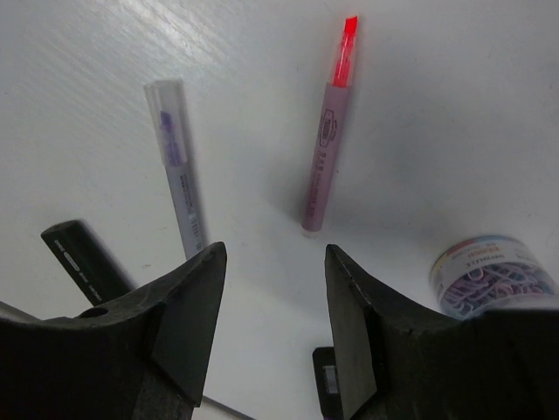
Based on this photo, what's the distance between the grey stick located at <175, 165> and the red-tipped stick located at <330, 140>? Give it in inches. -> Approximately 3.1 in.
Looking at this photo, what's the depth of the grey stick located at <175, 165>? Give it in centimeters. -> Approximately 17.5 cm.
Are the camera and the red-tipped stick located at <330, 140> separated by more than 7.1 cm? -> Yep.
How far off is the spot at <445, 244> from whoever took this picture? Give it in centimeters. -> Approximately 19.3 cm.
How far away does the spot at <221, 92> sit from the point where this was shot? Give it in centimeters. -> Approximately 15.5 cm.
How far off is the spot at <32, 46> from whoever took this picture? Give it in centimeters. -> Approximately 15.0 cm.
